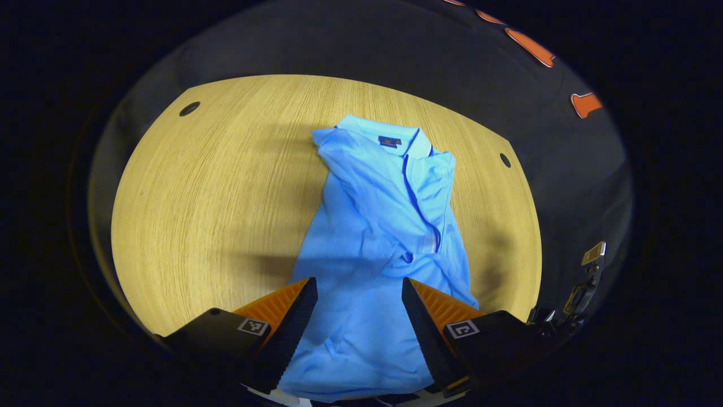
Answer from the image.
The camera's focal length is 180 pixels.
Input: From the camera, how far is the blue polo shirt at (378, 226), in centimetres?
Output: 20.9 cm
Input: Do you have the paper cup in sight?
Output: no
